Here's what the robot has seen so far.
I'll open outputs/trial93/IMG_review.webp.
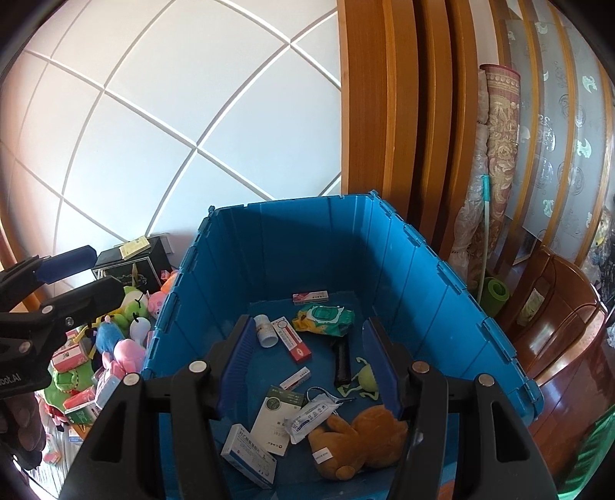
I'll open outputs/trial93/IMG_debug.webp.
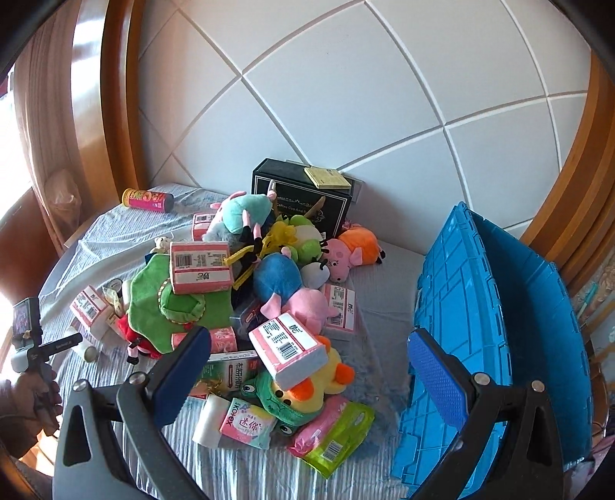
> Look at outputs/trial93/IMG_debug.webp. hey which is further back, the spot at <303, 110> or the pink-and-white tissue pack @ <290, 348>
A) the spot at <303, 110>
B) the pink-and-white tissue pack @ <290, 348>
A
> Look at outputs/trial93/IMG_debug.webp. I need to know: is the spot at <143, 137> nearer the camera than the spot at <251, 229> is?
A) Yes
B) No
B
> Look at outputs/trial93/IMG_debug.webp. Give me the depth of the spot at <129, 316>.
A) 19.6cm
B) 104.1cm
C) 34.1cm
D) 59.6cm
C
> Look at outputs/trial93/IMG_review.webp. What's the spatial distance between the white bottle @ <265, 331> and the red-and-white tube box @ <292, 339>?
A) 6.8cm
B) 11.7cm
A
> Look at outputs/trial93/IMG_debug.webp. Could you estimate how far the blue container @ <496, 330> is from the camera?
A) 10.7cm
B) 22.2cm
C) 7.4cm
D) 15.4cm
B
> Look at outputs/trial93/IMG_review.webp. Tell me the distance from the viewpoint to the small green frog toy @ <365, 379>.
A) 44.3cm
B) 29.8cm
A
